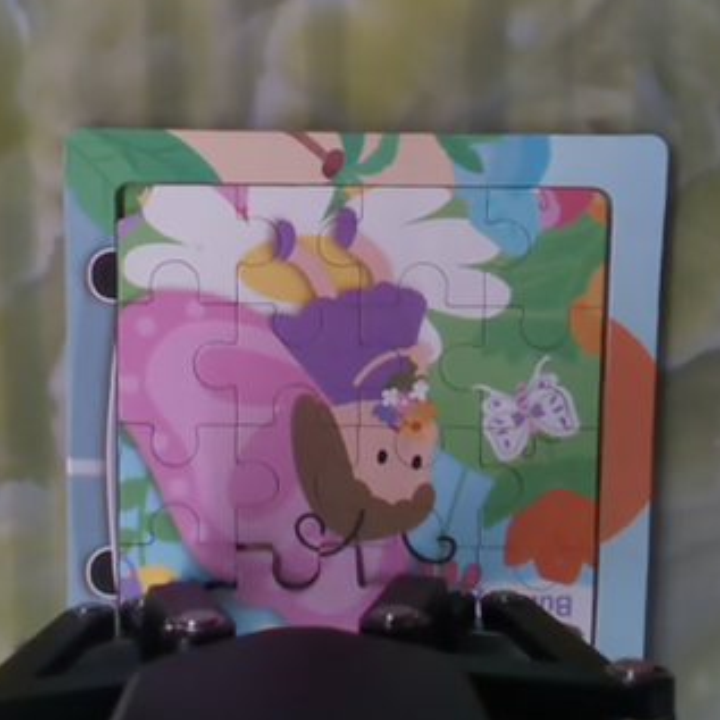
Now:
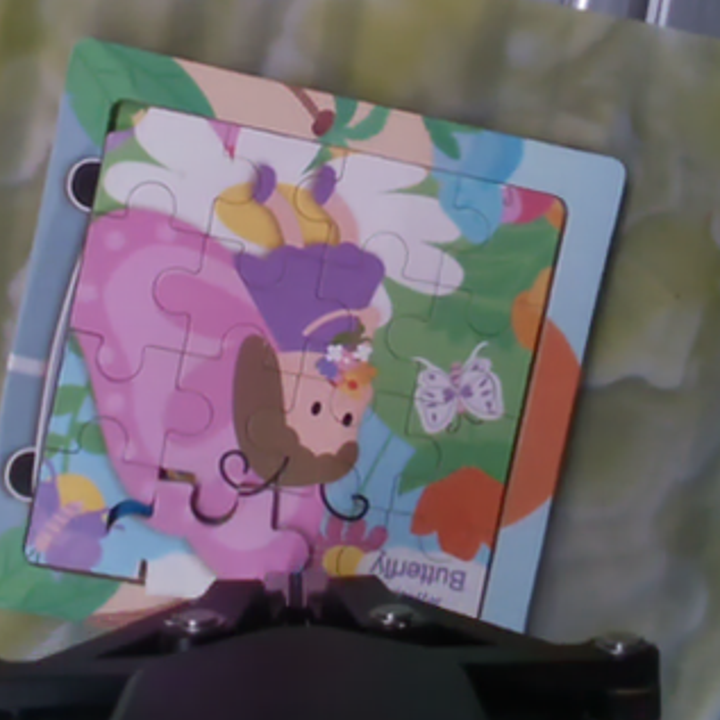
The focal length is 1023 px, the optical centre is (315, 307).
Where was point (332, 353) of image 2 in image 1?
[388, 397]
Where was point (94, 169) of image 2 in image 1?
[111, 259]
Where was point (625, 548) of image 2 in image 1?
out of view
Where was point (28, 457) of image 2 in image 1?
[105, 556]
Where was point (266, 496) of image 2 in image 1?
[348, 553]
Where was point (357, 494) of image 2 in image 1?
[442, 535]
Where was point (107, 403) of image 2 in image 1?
[171, 489]
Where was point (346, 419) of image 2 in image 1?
[415, 461]
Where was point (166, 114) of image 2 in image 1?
[171, 189]
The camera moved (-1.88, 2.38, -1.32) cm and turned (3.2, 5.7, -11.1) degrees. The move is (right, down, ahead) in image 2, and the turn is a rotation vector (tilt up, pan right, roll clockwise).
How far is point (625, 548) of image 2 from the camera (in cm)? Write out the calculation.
Match in image 1: out of view, so can't triangulate
Depth by eye ≈ 28.7 cm
